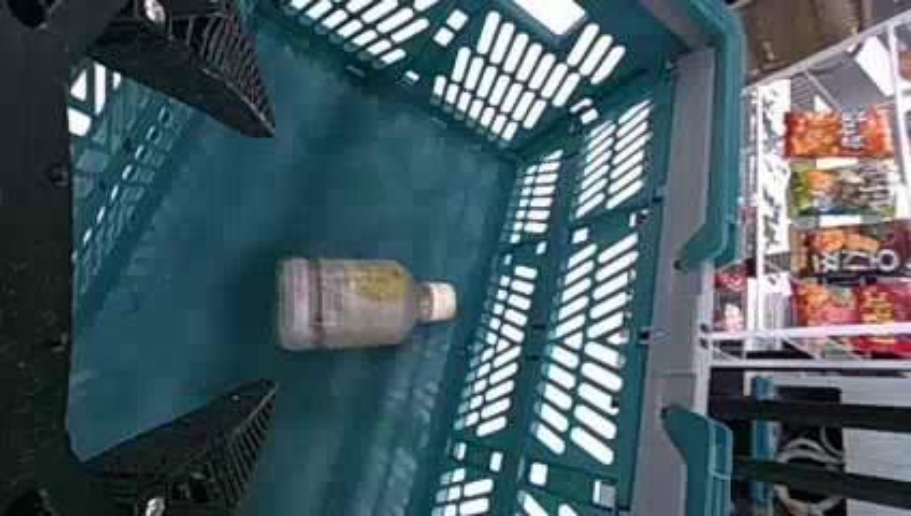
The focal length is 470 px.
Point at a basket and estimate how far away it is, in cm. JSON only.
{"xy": [353, 173], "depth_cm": 41.4}
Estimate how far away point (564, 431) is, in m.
0.291
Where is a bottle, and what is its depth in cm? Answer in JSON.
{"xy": [349, 306], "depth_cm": 34.0}
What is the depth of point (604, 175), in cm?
35.7
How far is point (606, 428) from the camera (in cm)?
26.4
